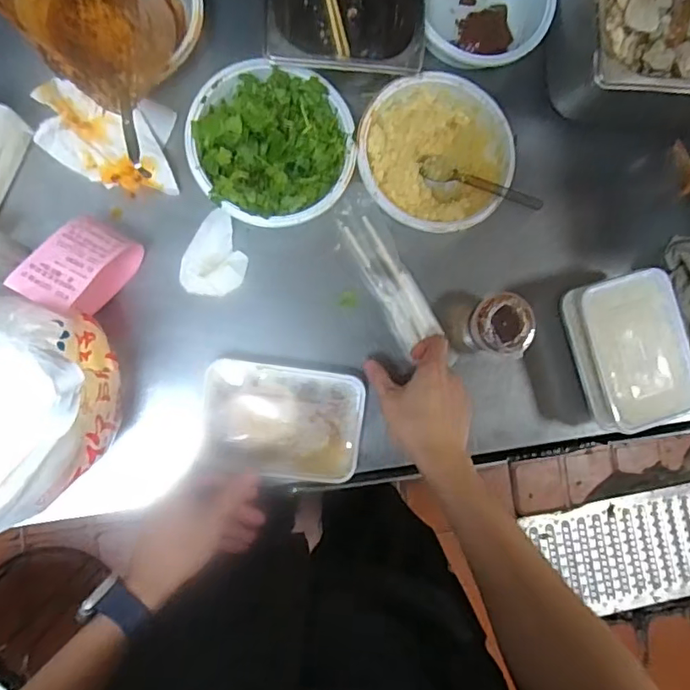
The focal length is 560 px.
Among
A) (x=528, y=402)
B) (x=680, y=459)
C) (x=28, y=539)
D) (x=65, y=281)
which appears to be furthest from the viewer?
(x=680, y=459)

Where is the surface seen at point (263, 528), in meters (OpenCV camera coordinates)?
(-0.077, 0.173, 0.523)

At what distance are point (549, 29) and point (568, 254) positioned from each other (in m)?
0.257

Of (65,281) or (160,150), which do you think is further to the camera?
(160,150)

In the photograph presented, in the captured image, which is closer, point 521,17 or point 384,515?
point 384,515

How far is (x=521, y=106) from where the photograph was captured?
674 mm

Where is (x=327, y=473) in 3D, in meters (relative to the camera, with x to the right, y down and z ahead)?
(-0.018, 0.135, 0.580)

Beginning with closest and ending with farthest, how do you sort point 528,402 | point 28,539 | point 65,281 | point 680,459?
point 65,281 < point 528,402 < point 28,539 < point 680,459

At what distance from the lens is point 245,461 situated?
1.895 ft

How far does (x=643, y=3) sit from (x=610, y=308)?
39.7 cm

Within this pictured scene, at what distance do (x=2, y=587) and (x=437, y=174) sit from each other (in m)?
1.336

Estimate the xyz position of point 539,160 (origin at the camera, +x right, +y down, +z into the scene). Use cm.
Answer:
(23.2, -22.1, 66.4)

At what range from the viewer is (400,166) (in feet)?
1.974

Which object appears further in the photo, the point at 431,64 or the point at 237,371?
the point at 431,64

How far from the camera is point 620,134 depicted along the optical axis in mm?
672

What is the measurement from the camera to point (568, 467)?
147.7 centimetres

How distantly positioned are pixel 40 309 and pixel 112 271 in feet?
0.325

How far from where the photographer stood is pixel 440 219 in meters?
0.597

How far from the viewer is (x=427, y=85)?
1.965 ft

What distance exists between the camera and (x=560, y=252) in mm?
669

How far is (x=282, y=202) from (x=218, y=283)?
0.110 metres

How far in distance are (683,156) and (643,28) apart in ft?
0.543

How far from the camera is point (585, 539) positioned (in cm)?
150.2
